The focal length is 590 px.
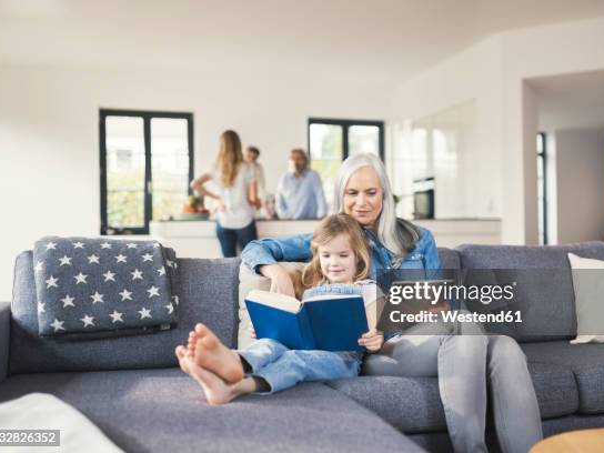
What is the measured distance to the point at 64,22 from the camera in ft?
17.7

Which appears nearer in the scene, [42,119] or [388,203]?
[388,203]

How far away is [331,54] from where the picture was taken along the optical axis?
643cm

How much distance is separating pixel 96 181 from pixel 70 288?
5.33 meters

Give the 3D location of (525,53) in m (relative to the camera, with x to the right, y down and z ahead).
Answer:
(2.13, -1.64, 5.57)

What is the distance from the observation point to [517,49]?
5599mm

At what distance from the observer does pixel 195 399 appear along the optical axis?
5.04 feet

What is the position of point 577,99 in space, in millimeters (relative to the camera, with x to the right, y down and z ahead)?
(3167, -1459, 6711)

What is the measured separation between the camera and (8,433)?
1.29 m

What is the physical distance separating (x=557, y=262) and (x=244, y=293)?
139 cm

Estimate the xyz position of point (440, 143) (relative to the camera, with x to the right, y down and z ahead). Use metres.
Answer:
(1.62, -0.97, 6.91)

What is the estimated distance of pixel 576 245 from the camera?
2.71m

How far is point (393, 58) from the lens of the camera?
655 centimetres

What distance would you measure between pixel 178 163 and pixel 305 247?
5417 millimetres

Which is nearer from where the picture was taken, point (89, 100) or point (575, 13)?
point (575, 13)

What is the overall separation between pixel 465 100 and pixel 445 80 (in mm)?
490

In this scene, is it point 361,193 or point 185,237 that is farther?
point 185,237

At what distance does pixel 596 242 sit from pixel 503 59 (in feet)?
11.1

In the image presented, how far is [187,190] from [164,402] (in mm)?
5995

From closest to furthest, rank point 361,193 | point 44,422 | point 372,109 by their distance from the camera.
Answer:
point 44,422 < point 361,193 < point 372,109

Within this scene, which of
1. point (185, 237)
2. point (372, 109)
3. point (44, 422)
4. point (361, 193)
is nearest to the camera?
point (44, 422)

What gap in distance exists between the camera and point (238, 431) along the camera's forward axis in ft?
4.24

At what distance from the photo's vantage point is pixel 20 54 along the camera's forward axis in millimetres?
6370
